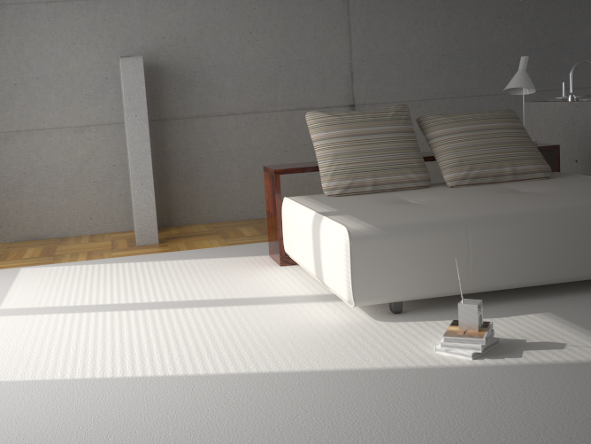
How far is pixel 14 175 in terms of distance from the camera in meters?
7.52

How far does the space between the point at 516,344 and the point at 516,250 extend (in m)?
0.77

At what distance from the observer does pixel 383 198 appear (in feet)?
17.2

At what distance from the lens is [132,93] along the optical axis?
22.2ft

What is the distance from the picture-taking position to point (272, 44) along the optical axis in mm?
7941

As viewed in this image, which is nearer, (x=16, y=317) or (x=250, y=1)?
(x=16, y=317)

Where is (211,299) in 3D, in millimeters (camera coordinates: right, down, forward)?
(-536, 492, 4935)

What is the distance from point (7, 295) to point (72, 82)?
288 cm

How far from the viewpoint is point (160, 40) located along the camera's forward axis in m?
7.67

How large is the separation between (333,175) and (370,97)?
118 inches

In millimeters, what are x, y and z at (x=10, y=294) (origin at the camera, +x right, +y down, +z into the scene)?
(-2005, 511, 5378)

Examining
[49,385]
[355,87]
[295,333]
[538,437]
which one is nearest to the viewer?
[538,437]

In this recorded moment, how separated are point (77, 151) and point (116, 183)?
1.62 ft

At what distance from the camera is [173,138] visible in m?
7.84

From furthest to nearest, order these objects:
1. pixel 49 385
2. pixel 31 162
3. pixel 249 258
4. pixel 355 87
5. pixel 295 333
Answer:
pixel 355 87 > pixel 31 162 > pixel 249 258 > pixel 295 333 > pixel 49 385

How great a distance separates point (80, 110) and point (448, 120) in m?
3.70

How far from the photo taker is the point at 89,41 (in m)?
7.51

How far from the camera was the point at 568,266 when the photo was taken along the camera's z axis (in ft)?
14.8

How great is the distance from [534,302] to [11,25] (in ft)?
18.0

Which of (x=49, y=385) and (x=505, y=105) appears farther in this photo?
(x=505, y=105)

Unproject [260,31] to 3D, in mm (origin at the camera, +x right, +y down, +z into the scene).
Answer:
(-356, -1933, 7892)

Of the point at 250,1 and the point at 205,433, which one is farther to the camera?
the point at 250,1

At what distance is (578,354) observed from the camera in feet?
11.9
